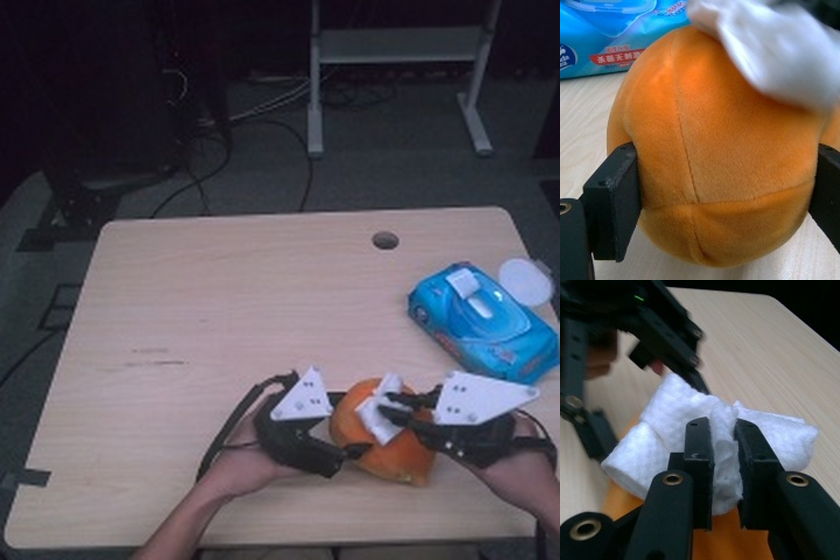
what is distance of the spot at pixel [691, 488] to the camera
[meters] 0.064 metres.
camera distance: the spot at pixel [752, 504] less than the spot at pixel [798, 346]? Answer yes or no. Yes.
Find the real distance, not the image one, between the spot at pixel [793, 349] and the spot at pixel [837, 425]. [meters] 0.194 metres.
Does the spot at pixel [771, 338] appear closer to the camera than the spot at pixel [817, 489] in this picture? Answer yes or no. No.
